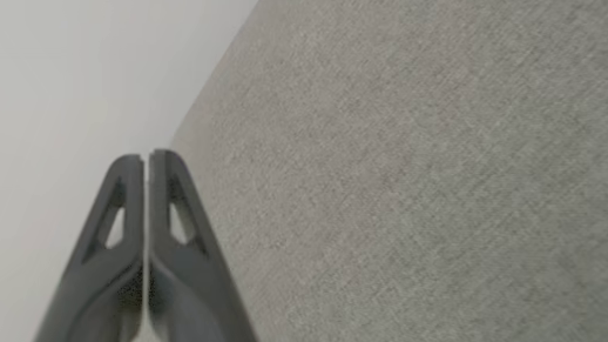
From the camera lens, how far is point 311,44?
32.2 cm

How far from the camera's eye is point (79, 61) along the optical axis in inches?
22.84

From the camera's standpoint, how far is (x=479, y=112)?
8.63 inches

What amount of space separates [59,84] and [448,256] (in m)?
0.49

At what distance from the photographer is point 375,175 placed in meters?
0.25

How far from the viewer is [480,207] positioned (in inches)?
8.24

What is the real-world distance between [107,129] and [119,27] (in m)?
0.13

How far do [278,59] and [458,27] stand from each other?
0.427 ft

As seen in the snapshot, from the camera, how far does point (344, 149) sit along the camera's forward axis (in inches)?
10.56

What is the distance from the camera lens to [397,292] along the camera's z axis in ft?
0.74

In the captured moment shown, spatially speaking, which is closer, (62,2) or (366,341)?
(366,341)

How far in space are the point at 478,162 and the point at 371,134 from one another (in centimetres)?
5.3

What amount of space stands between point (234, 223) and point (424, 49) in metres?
0.14

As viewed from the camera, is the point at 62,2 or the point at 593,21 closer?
the point at 593,21

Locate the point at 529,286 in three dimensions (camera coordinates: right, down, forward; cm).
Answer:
(6.0, 3.0, 19.2)

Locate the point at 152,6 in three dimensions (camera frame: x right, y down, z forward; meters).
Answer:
(-0.152, -0.168, 0.576)

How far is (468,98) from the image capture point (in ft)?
0.74

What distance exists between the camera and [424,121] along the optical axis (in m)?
0.24

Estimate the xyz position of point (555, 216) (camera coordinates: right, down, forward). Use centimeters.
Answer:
(6.8, 1.1, 19.1)

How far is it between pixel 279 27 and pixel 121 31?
280mm
